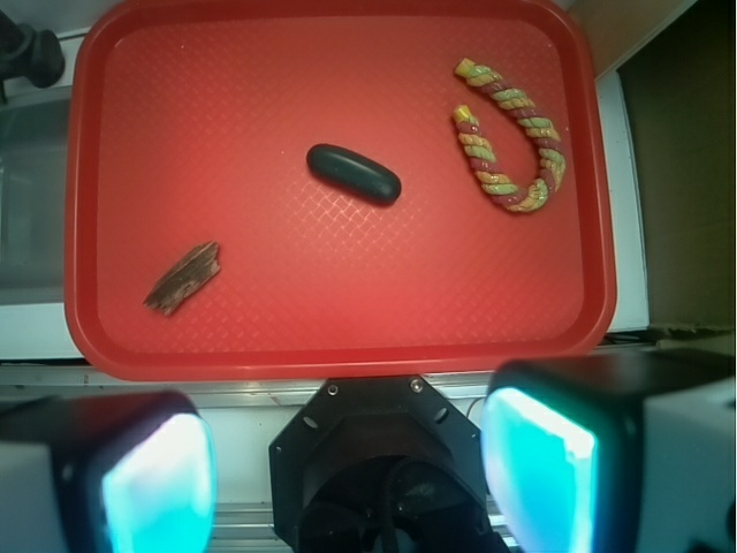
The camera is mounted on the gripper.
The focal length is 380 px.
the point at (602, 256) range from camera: 10.9 in
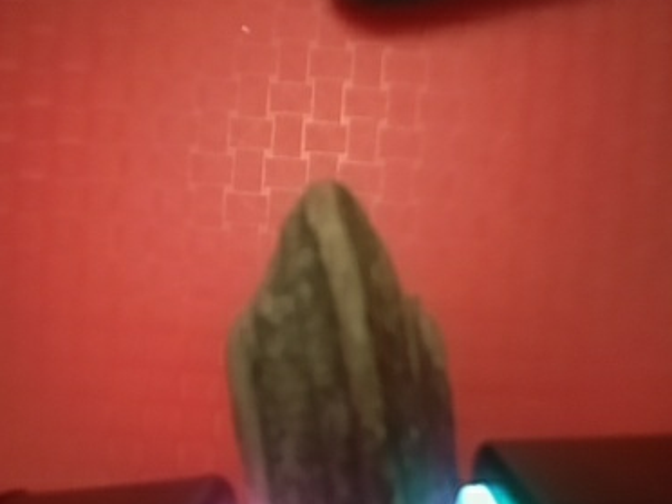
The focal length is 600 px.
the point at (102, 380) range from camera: 5.3 in
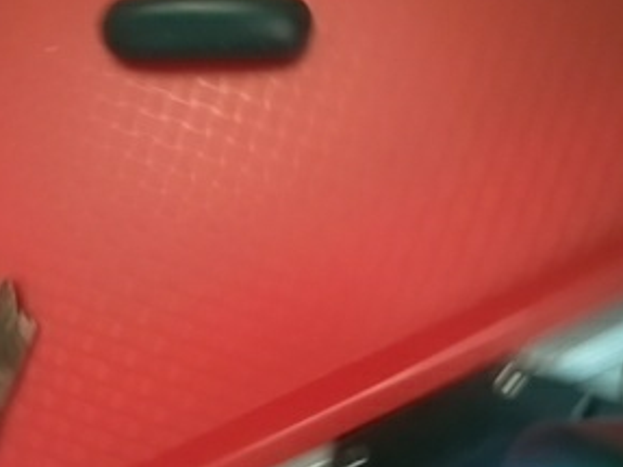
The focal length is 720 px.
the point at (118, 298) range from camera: 9.9 in
